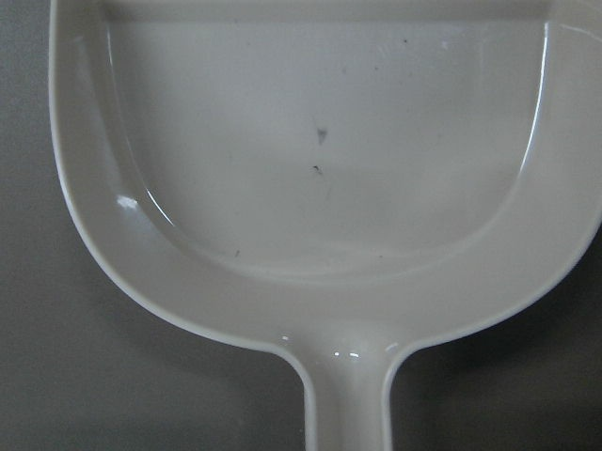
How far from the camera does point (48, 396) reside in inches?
8.37

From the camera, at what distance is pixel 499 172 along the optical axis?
0.700 ft

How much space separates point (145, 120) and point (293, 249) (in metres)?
0.09

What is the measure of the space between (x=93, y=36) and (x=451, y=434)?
25.8 cm

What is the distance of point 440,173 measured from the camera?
0.21m

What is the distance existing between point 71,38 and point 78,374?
160 mm

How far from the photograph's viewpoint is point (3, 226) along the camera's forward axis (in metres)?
0.21

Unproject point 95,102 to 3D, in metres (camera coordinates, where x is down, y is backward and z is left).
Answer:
(-0.059, -0.205, 0.097)

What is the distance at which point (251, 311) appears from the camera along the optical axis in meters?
0.20

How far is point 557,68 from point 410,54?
0.230ft

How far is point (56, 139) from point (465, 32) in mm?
197

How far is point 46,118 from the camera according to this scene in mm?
210

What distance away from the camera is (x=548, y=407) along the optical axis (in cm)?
21.6

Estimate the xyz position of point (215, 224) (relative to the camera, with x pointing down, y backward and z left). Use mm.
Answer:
(-2, -210, 41)

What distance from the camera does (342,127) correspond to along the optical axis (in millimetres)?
210

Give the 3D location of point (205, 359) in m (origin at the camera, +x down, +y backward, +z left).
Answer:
(0.064, -0.213, 0.047)

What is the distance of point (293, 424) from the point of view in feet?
0.70

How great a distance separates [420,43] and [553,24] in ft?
0.21
